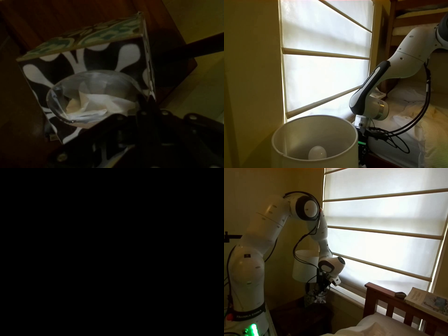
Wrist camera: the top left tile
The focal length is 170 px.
(1) Is the box located at <91, 63> less than 0.07 m out from the lens? Return a boolean.
Solution: False
(2) Taking depth into account, what's the distance between the tissues located at <109, 105> and the box located at <91, 63>? A rough figure will do.
Solution: 0.04 m
(3) How far back from the lens is the dark stem located at <207, 45>? A rough figure will do.
Solution: 0.34 m
(4) What's the camera depth reading for the tissues located at <109, 105>? A rough figure will do.
Solution: 0.16 m
(5) camera to the spot at <117, 137> distance pls
A rough figure will do.
Solution: 0.12 m
(6) Between the spot at <23, 59> and the spot at <211, 97>, what's closest to the camera?
Solution: The spot at <23, 59>
(7) How much more distant from the viewpoint is the spot at <19, 85> than the table located at <77, 14>? A rough figure will do.
Solution: 0.42 m
(8) What is the depth value of the spot at <89, 116>? A rough figure will do.
Solution: 0.17 m
